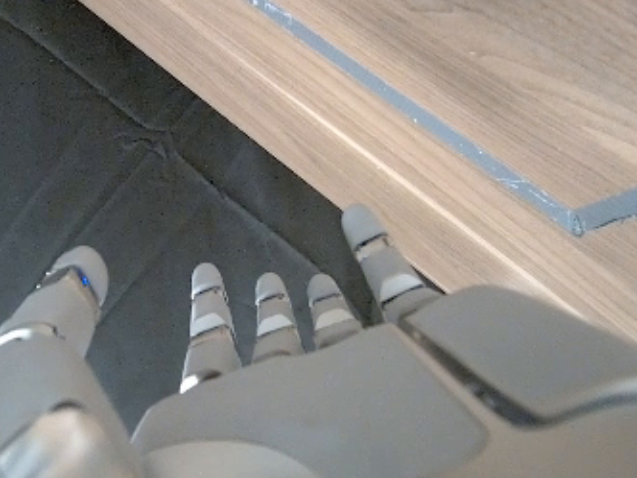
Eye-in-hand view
Say whether the surface at x=79, y=73 is located less than 0.4 metres from the camera that shot this.
=> no
Say whether the surface at x=165, y=313 is located less than 1 metre from the camera that shot this.
=> yes
Say whether the surface at x=597, y=75 is located less than 0.2 metres from the camera that shot this.
=> no
Say whether the surface at x=534, y=160 is located less than 0.62 metres from the camera that shot this.
=> yes
Say whether the surface at x=417, y=169 is located less than 0.2 metres from the camera that shot this.
=> no
Say whether the surface at x=258, y=16 is located less than 0.8 metres from the camera that shot this.
=> yes
What's the range from the camera to the surface at x=611, y=304 in m? A rough figure will do. Digits only.
=> 0.39
Estimate how far the surface at x=534, y=160 lies from the surface at x=611, y=304 in the physical scene. [m] A rough figure will do. Digits only.
=> 0.15
